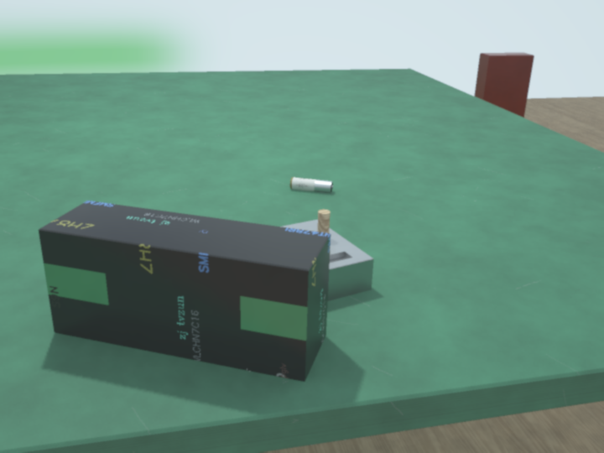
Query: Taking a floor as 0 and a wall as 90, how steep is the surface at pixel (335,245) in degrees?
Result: 0
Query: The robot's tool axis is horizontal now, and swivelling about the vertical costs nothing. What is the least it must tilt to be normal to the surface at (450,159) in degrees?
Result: 90
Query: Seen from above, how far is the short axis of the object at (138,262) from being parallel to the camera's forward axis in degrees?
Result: 16
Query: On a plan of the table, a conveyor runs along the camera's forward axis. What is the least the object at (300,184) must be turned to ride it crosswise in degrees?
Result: 14
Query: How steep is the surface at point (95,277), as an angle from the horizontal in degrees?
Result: 90
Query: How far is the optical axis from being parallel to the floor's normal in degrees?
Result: 67
